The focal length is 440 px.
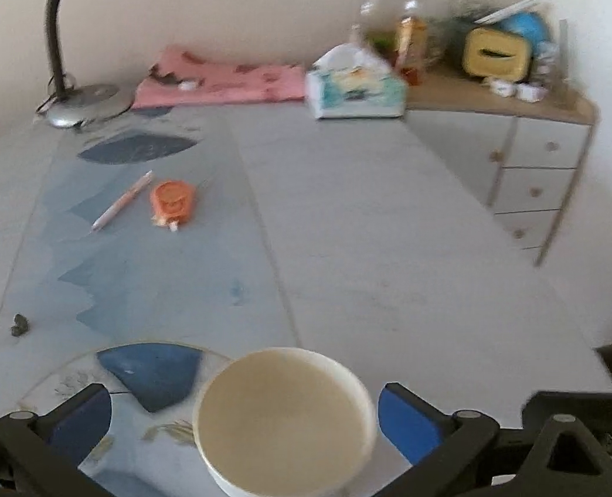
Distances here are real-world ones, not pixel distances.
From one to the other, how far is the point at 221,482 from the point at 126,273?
0.263 metres

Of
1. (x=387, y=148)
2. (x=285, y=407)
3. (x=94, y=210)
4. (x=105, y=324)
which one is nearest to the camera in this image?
(x=285, y=407)

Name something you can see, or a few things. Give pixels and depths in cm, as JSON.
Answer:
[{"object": "cream bowl", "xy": [285, 421], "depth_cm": 29.0}, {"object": "grey desk lamp", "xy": [53, 30], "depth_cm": 64.2}, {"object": "pink pen", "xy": [124, 201], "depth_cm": 51.2}, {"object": "tissue box", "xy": [356, 89], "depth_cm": 72.0}, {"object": "folded pink cloth", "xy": [227, 84], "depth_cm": 85.5}]

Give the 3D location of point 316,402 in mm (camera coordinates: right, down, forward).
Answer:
(9, 107, 294)

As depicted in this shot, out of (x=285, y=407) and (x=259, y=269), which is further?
(x=259, y=269)

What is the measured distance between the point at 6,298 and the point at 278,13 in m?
0.864

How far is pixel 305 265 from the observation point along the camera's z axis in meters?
0.450

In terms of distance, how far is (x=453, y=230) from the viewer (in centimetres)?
52.2

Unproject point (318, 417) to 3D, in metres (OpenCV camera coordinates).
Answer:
(0.011, 0.117, 0.290)

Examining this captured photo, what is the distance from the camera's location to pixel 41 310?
1.213 ft

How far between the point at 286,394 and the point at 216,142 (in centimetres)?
46.9

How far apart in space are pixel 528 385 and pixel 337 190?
1.102 feet

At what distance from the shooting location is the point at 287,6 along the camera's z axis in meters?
0.928

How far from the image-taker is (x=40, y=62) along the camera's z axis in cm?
82.2

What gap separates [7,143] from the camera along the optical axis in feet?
2.166

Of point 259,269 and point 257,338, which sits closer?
point 257,338

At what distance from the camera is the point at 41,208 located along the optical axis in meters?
0.503

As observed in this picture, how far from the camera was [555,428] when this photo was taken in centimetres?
8.0
